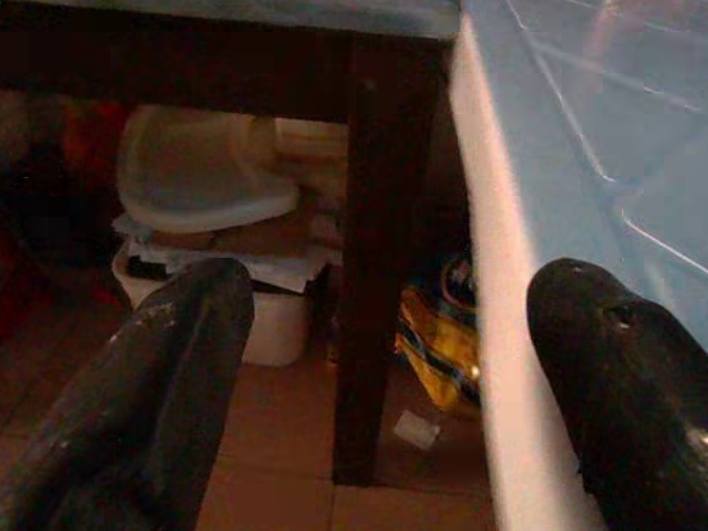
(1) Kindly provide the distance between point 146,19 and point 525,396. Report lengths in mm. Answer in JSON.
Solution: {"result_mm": 335}
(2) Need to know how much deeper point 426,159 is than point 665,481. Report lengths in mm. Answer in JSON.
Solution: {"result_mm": 320}
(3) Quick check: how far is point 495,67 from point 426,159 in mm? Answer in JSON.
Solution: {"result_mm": 133}
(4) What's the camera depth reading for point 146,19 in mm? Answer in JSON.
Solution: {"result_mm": 333}
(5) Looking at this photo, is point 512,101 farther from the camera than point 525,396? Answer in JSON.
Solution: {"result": true}
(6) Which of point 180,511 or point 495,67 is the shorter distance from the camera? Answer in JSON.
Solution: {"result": "point 180,511"}
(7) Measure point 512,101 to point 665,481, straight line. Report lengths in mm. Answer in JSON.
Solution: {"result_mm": 187}
